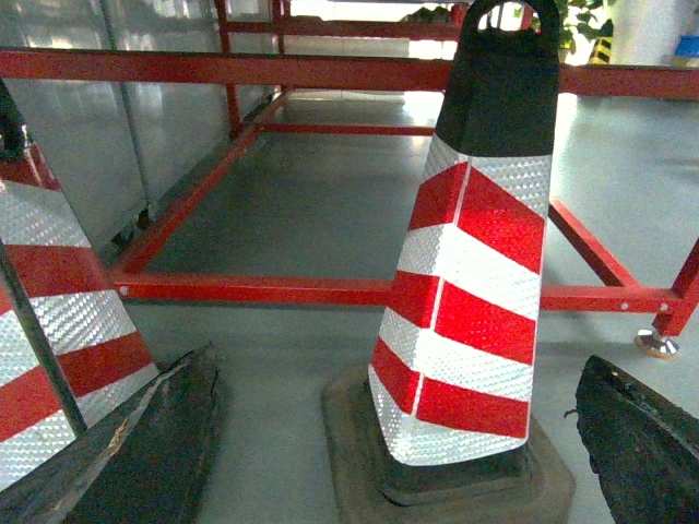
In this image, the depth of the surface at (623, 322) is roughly 1.041 m.
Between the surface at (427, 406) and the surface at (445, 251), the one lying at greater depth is the surface at (427, 406).
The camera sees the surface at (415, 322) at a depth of 0.544 m.
